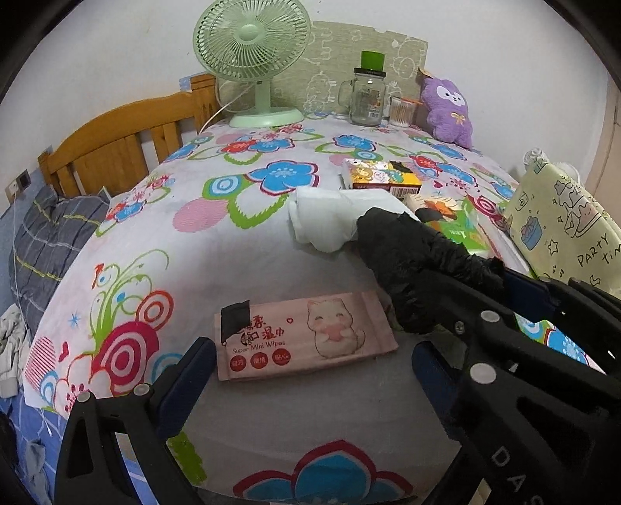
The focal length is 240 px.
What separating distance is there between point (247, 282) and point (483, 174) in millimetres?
443

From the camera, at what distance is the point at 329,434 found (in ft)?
0.289

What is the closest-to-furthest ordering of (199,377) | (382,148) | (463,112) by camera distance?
(199,377) < (382,148) < (463,112)

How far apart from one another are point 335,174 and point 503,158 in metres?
0.796

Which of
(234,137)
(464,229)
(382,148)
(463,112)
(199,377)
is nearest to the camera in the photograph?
(199,377)

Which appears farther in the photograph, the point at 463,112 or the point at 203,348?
the point at 463,112

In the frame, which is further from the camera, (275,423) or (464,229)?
(464,229)

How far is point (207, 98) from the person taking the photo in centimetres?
45.6

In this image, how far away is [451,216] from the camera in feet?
0.561

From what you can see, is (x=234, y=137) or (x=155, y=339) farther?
(x=234, y=137)

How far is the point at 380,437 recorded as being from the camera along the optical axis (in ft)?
0.284

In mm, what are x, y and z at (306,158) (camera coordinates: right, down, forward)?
(-9, -148, 289)

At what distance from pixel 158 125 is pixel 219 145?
40.2 centimetres

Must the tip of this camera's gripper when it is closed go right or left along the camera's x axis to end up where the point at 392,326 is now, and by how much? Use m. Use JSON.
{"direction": "right", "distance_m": 0.045}

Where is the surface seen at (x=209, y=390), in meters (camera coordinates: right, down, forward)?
(-0.051, 0.058, 0.099)

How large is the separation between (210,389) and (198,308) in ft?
0.170

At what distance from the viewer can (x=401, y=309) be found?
116mm

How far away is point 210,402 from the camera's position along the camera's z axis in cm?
9.5

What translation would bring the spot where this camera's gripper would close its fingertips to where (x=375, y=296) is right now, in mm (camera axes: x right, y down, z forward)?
(36, -21, 4)

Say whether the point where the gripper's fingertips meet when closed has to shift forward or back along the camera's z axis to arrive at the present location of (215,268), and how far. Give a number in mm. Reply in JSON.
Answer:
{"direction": "forward", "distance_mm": 24}

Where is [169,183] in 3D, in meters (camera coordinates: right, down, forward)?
(-0.181, -0.111, 0.247)

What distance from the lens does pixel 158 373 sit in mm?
101

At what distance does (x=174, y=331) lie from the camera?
0.394 ft

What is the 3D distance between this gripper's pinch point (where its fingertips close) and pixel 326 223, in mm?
70

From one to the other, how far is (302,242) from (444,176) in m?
0.252

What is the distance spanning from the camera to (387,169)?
224 mm

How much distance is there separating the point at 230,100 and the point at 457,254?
26.78 inches
